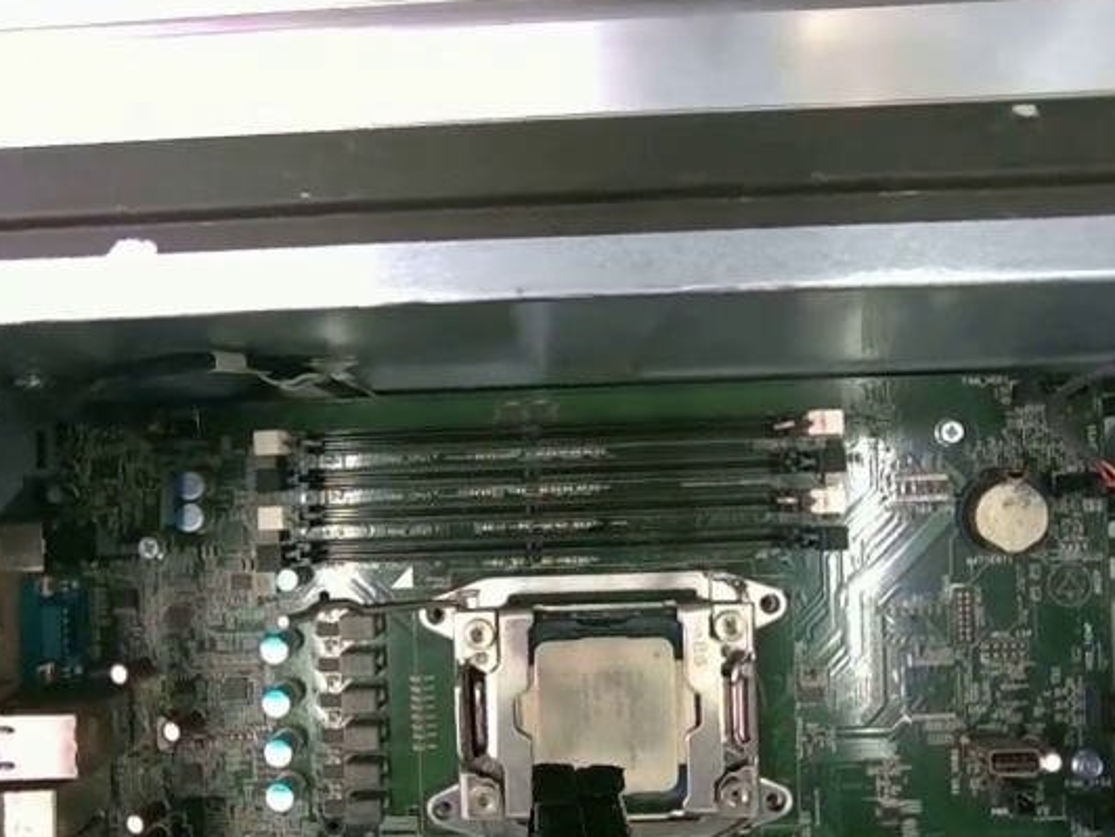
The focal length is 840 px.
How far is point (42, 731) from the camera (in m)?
0.210
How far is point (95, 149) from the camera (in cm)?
8.8
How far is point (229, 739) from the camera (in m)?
0.238
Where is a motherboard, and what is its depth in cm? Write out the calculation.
Position in the image: (271, 640)
Opposite edges: (22, 673), (1109, 673)
Span in pixels = 1109 - 22 = 1087 px
True span ≈ 30.3 cm
Distance from the camera = focal length × true span / span in pixels = 840 × 30.3 / 1087 = 23.4 cm
